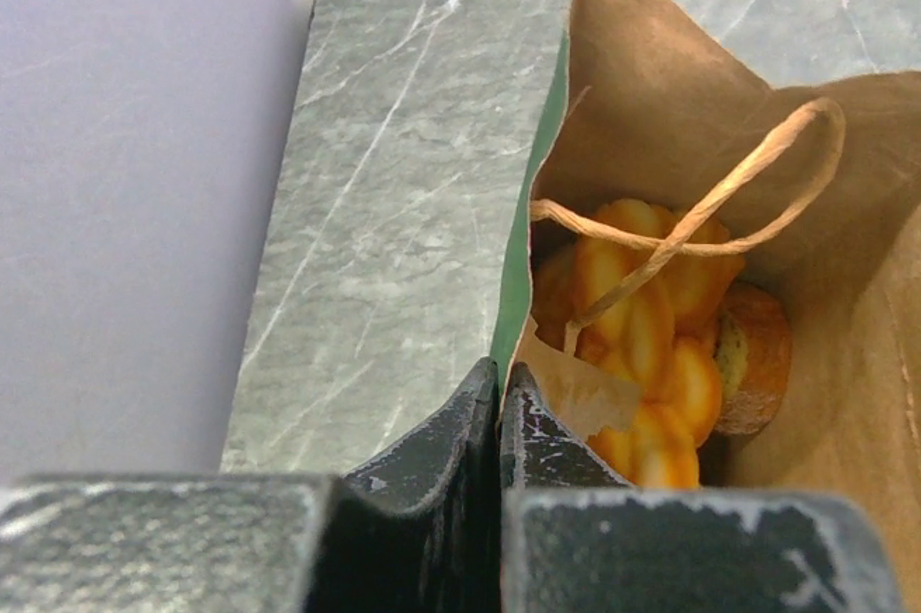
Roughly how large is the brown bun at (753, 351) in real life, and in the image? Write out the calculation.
Real size ≈ 6.0 cm
Edge pixels: (753, 286), (753, 432)
Size in pixels = 432 − 286 = 146 px
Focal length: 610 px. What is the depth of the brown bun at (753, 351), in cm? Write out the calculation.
Distance = focal length × real size / size in pixels = 610 × 6.0 / 146 = 25.1 cm
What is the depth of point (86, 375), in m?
0.35
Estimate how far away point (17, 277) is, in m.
0.32
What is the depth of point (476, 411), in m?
0.11
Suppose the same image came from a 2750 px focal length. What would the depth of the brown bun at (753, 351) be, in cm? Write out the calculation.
Distance = focal length × real size / size in pixels = 2750 × 6.0 / 146 = 113.0 cm
